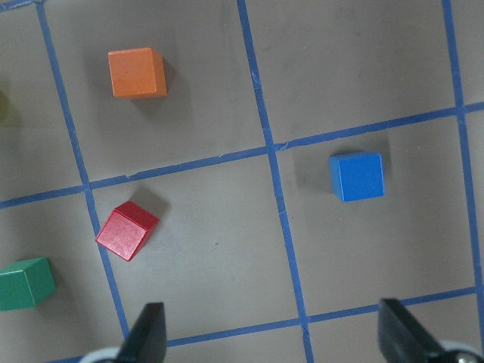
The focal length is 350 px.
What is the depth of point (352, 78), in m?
0.427
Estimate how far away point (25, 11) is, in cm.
42.8
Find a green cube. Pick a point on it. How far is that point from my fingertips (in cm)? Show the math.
Where the fingertips would meet: at (269, 308), depth ≈ 16.0 cm
Green cube: at (27, 283), depth ≈ 43.2 cm
Forward = object depth − fingertip depth = 43.2 − 16.0 = 27.2 cm
Right of the fingertips ≈ -27.8 cm
Down from the fingertips ≈ 6.8 cm
Total distance = √(forward² + right² + down²) = √(27.2² + (-27.8)² + 6.8²) = 39.5 cm
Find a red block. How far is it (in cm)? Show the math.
Position in the image: (130, 224)
Opposite edges: (113, 252), (140, 208)
Size in the image = √((140 − 113)² + (252 − 208)²) = 52 px
Actual size ≈ 6.3 cm
Depth = focal length × actual size / size in the image = 350 × 6.3 / 52 = 42.4 cm
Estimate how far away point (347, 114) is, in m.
0.434
